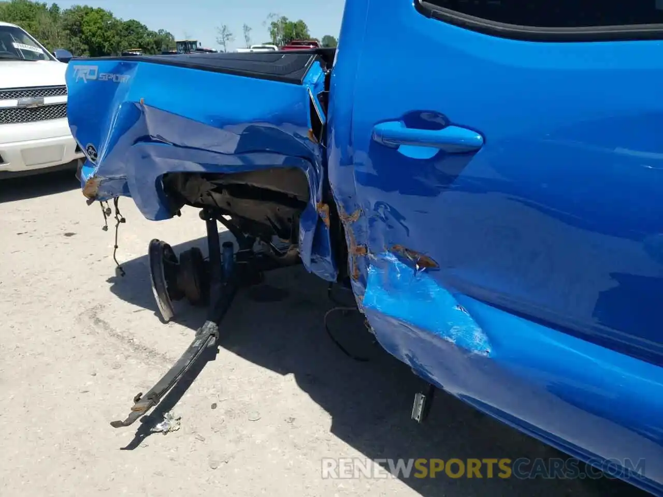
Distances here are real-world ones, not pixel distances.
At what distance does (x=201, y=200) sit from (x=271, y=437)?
52.2 inches

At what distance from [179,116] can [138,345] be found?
1.36 m

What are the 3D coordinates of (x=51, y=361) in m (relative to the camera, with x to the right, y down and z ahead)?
(-1.44, 0.58, 2.84)

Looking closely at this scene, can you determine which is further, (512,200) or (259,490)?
(259,490)

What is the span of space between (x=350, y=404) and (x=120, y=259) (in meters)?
2.37

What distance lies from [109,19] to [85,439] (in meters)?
49.0

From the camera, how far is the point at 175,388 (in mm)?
2621

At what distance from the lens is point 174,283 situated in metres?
3.18

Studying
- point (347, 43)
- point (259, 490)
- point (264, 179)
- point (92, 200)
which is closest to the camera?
point (347, 43)

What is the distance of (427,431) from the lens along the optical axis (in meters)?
2.30

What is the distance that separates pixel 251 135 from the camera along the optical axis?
2049 mm

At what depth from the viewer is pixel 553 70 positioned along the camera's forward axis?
1286 millimetres

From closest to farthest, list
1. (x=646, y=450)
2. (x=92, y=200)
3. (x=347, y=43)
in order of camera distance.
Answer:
(x=646, y=450) → (x=347, y=43) → (x=92, y=200)

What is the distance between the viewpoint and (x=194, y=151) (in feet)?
7.56

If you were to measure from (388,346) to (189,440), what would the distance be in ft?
3.34

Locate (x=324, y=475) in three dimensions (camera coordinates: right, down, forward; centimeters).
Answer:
(-3, 86, 209)

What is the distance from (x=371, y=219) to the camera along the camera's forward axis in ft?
5.63

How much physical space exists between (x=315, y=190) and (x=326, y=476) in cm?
108

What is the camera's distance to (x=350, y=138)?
5.36 feet

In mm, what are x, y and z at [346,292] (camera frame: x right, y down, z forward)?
(93, 266, 3359)

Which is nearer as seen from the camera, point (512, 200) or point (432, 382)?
point (512, 200)

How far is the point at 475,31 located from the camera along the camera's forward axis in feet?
4.76

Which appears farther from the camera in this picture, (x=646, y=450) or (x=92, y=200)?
(x=92, y=200)
